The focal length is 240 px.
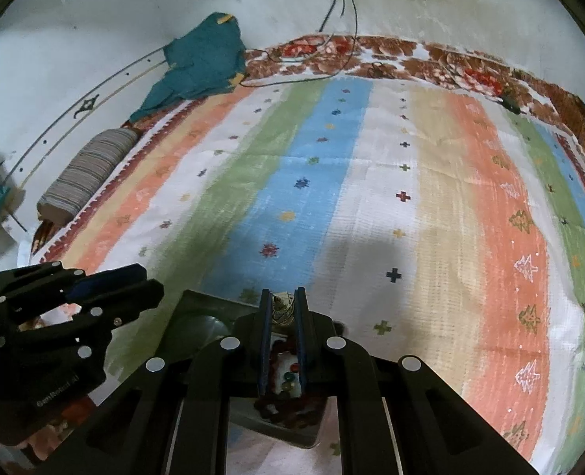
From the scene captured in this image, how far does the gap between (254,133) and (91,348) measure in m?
0.46

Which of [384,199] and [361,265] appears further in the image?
[384,199]

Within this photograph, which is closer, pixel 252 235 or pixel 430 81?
pixel 252 235

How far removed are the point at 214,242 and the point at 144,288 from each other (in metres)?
0.18

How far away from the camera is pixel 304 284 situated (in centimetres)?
24.8

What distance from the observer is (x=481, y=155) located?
1.005ft

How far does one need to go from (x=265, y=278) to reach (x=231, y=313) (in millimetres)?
89

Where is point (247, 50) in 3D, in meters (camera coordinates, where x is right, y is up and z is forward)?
(-0.195, 0.841, 0.832)

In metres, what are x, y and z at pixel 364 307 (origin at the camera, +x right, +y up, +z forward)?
(0.070, -0.067, 0.220)

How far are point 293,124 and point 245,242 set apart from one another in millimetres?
281

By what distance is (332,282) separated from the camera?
9.58 inches

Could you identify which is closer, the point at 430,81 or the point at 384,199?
the point at 384,199

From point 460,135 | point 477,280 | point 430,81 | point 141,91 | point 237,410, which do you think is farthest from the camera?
point 141,91

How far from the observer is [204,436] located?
1.57 inches

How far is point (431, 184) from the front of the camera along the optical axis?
289 mm

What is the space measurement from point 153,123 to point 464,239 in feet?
2.91

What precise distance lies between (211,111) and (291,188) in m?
0.44

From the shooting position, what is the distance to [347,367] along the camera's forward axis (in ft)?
0.22

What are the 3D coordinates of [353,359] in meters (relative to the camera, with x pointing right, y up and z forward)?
(0.020, -0.040, 0.070)

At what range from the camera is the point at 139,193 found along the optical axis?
417 millimetres

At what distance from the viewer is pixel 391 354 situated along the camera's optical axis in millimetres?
185

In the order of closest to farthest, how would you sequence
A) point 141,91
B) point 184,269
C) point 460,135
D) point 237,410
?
point 237,410 → point 184,269 → point 460,135 → point 141,91

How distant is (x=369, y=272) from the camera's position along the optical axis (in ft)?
0.79
